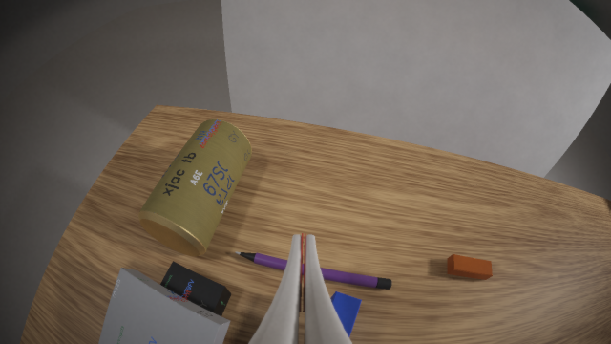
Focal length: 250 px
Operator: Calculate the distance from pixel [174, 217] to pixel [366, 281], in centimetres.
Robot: 16.3 cm
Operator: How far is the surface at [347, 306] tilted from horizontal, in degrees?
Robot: 0°
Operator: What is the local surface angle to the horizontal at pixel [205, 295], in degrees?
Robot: 0°
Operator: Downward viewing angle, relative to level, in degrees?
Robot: 49°
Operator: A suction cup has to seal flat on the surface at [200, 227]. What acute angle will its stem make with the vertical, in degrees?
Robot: 64°
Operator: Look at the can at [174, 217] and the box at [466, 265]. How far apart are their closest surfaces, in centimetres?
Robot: 22.4 cm
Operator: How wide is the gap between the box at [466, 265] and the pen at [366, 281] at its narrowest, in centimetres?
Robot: 6.6 cm
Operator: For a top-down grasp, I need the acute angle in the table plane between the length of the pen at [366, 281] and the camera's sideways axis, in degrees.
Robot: 12°
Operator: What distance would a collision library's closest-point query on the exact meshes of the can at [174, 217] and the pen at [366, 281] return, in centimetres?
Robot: 2.4 cm
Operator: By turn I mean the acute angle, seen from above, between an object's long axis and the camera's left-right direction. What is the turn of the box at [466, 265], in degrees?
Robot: 15°
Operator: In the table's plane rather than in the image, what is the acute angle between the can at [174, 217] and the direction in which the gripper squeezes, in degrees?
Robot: 78°
